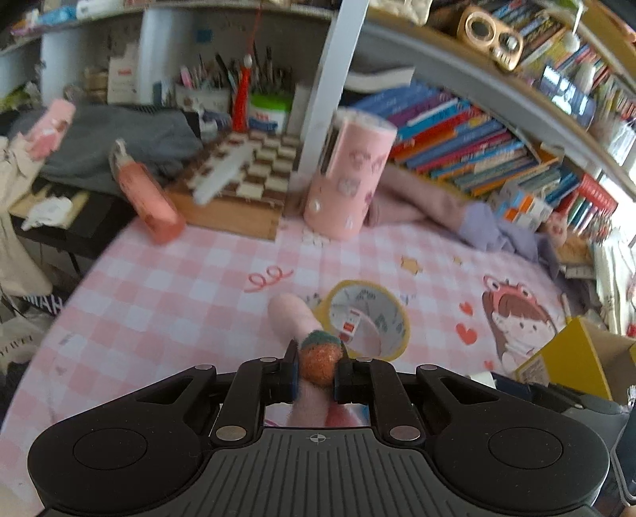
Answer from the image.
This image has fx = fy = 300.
true distance the surface at (392, 57) to the surface at (308, 114) - 307 mm
the surface at (407, 133) depth value - 514 mm
nearer the camera, the surface at (257, 322) or the surface at (308, 114) - the surface at (257, 322)
deeper of the surface at (345, 244) and the surface at (364, 159) - the surface at (345, 244)
the surface at (392, 57)/the surface at (511, 364) farther from lens - the surface at (392, 57)
